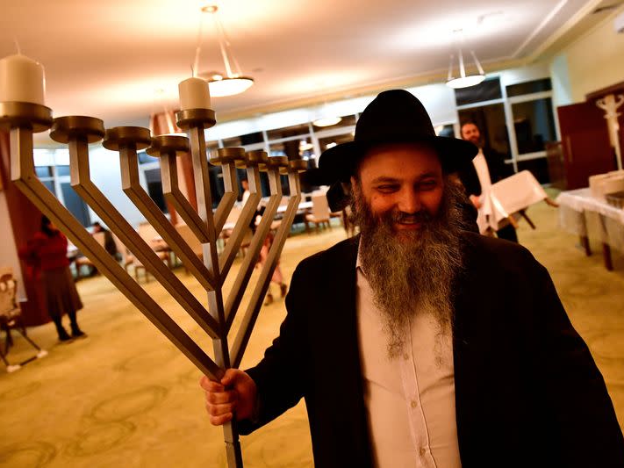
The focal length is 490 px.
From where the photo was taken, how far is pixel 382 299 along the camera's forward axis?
3.75ft

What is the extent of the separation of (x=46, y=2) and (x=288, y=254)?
5.53 metres

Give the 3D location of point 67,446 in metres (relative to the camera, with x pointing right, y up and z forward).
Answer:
(-1.56, -1.36, 3.16)

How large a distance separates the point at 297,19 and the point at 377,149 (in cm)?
566

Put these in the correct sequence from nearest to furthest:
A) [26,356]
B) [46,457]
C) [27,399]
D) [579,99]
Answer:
1. [46,457]
2. [27,399]
3. [26,356]
4. [579,99]

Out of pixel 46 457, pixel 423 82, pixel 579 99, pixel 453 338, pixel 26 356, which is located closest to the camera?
pixel 453 338

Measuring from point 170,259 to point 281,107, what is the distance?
531 cm

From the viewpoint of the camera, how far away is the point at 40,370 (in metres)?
4.85

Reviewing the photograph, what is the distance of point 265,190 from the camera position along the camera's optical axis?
1301 cm

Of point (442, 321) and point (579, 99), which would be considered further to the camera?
point (579, 99)

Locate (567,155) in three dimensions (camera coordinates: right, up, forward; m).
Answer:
(5.33, 1.63, 10.08)

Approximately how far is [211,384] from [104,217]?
37 centimetres

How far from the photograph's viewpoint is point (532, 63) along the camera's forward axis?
40.4 feet

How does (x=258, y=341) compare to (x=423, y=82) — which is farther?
(x=423, y=82)

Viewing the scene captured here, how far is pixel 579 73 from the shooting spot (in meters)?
10.4

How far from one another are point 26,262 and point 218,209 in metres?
5.39

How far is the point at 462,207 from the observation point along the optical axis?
1798 mm

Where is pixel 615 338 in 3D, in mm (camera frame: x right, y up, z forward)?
(2094, -720, 3324)

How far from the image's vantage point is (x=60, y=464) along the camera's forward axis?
2950 mm

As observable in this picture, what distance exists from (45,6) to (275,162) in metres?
4.90

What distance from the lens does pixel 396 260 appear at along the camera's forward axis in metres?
1.18

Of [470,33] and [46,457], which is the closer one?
[46,457]

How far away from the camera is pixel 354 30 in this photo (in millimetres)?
7153
